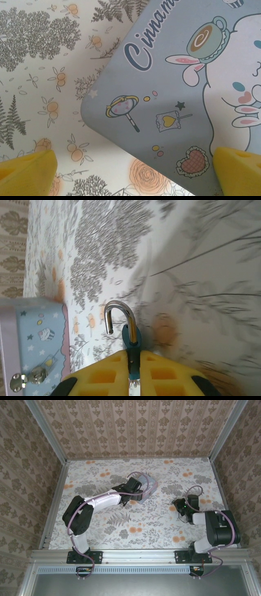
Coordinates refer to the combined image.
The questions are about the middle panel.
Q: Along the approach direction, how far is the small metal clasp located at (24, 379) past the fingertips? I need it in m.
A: Roughly 0.062 m.
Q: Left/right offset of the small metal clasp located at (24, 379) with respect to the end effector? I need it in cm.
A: 13.0 cm left, approximately.
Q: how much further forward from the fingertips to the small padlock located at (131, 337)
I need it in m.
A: Roughly 0.007 m ahead of the tips.
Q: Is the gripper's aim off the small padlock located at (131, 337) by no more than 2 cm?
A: Yes.
